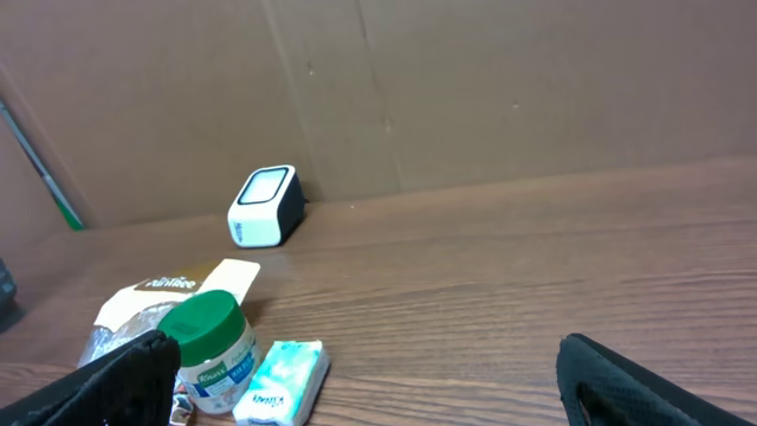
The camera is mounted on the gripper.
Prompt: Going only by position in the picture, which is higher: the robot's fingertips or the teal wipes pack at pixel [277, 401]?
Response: the robot's fingertips

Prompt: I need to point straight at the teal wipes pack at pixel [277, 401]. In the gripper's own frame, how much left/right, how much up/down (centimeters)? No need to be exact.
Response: left: 7; down: 18

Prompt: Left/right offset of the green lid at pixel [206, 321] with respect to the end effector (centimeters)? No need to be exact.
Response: left: 14

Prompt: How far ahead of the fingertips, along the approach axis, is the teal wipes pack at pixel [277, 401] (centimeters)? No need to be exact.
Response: 13

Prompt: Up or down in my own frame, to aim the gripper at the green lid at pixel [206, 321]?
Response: down

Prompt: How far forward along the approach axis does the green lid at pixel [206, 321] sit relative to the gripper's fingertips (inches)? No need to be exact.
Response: 7

